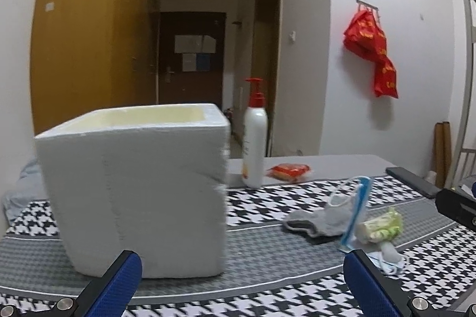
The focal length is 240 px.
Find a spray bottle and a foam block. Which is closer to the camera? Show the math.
Spray bottle: pixel (256, 122), depth ≈ 41.3 cm
Foam block: pixel (137, 179), depth ≈ 18.9 cm
Compare the depths: 18.9 < 41.3
Answer: foam block
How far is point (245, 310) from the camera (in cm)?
21.2
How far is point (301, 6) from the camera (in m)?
1.479
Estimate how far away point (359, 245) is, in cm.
28.7
